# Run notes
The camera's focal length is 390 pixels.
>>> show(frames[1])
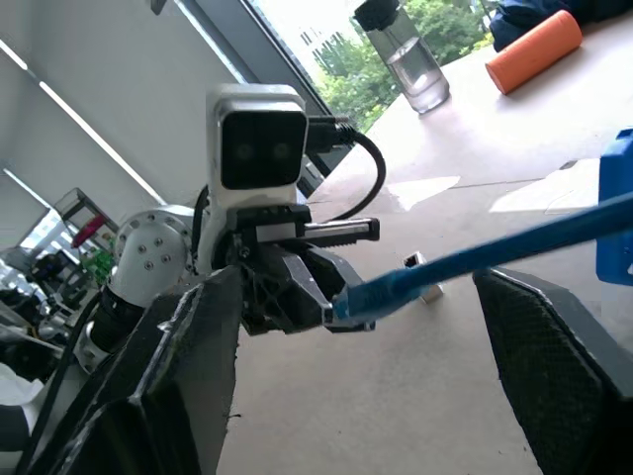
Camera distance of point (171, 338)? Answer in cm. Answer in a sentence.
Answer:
That's 6.4 cm.
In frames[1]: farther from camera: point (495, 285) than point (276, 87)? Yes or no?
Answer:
No.
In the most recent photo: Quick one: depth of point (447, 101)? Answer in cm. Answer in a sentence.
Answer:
Its depth is about 63.9 cm.
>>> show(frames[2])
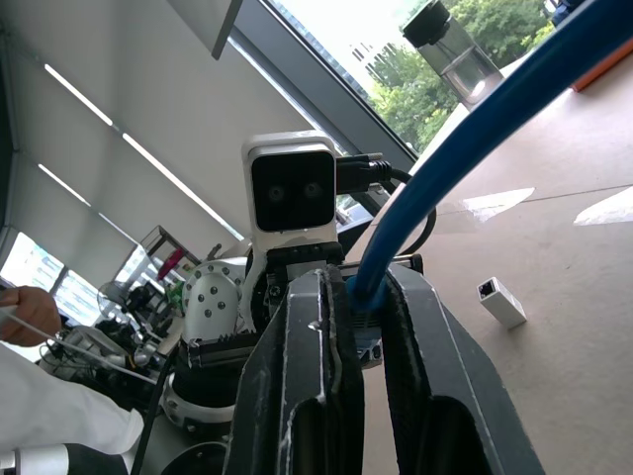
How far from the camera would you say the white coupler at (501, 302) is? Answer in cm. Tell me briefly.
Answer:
Approximately 28.1 cm.
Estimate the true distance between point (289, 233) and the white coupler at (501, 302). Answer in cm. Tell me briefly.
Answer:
Estimated: 17.5 cm.
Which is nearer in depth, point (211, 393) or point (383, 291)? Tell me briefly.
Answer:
Looks like point (383, 291).
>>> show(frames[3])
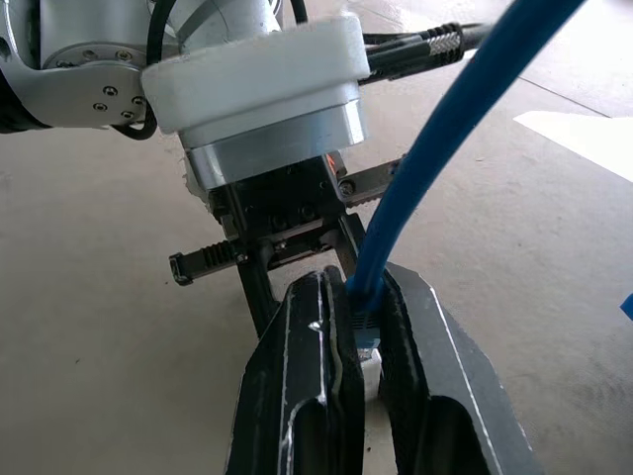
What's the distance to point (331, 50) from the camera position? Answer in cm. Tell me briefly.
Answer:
Approximately 8.1 cm.
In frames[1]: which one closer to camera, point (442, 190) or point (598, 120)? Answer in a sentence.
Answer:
That would be point (598, 120).
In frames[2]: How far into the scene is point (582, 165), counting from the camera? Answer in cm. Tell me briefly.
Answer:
35.4 cm.
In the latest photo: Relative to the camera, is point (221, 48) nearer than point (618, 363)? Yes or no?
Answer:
Yes.
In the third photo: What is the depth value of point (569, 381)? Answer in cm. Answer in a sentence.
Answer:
It's 13.9 cm away.
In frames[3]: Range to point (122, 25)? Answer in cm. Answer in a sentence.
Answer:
I'd estimate 15.6 cm.
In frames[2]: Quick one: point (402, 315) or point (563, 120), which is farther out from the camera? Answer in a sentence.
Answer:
That's point (563, 120).
